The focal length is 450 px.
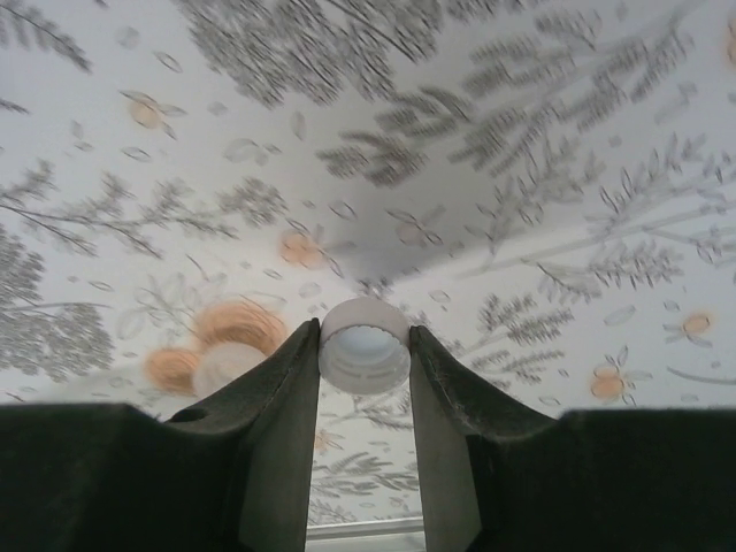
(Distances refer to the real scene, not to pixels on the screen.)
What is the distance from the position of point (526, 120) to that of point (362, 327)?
7.9cm

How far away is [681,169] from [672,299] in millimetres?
52

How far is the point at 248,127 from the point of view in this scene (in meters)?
0.14

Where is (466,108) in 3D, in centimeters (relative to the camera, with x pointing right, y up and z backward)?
(2.9, 4.9, -13.4)

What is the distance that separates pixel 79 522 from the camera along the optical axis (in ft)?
0.10

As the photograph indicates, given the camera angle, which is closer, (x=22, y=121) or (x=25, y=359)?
(x=22, y=121)

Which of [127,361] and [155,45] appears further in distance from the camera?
[127,361]

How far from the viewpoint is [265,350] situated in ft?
0.62

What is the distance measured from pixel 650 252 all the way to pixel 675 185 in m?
0.02

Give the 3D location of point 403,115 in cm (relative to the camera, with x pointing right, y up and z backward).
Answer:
(1.0, 4.8, -13.7)

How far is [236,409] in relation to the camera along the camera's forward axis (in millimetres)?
76

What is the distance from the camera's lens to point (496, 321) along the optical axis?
17.7cm

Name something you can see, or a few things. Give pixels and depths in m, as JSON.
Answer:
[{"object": "white bottle cap", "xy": [366, 349], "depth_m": 0.135}]

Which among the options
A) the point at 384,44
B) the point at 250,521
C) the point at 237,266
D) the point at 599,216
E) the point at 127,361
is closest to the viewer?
the point at 250,521

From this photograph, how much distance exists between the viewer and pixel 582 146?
0.14 m

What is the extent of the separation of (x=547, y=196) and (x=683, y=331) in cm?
8.3

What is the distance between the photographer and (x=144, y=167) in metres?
0.15

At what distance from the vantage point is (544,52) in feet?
0.41
